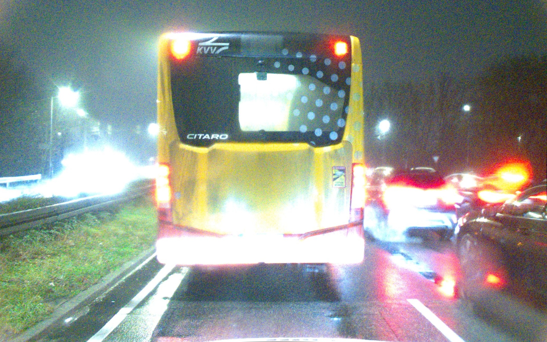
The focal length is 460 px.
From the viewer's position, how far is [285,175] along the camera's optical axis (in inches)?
211

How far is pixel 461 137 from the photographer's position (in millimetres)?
43560

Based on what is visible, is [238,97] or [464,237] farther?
[464,237]

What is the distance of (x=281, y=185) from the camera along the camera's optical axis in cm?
538

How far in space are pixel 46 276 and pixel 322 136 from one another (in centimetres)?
377

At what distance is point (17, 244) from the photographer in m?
6.53

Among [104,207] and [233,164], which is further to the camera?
[104,207]

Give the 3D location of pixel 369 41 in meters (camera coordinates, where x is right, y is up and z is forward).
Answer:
(1.08, 1.43, 5.45)

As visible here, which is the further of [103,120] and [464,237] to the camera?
[103,120]

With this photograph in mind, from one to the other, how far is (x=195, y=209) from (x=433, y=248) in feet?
18.2

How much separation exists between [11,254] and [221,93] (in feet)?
12.1

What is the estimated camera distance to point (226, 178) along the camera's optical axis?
211 inches

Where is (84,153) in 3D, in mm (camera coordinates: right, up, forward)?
(-25030, 1793, 59426)

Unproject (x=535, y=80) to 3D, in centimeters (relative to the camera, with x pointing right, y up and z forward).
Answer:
(1853, 601, 3315)

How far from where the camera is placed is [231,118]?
5.36 metres

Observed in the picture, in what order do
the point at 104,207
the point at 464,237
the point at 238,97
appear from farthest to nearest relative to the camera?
the point at 104,207 → the point at 464,237 → the point at 238,97

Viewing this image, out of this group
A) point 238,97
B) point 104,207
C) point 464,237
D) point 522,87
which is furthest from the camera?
point 522,87

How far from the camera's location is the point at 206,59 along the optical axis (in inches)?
210

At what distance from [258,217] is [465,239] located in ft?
10.9

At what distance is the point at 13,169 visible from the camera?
109ft

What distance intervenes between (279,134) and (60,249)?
4.29m

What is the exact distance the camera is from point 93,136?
65.9 m

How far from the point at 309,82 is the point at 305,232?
1672mm
